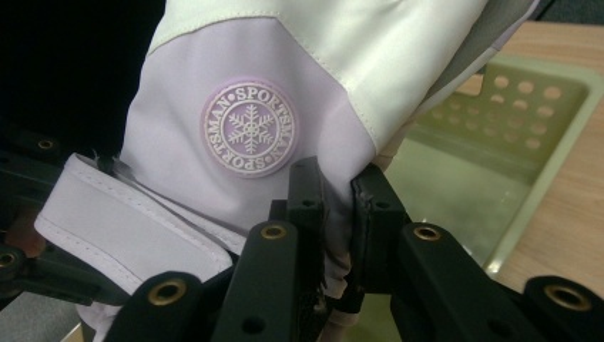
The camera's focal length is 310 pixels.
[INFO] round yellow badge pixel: Not in view
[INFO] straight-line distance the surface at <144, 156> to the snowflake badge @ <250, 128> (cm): 5
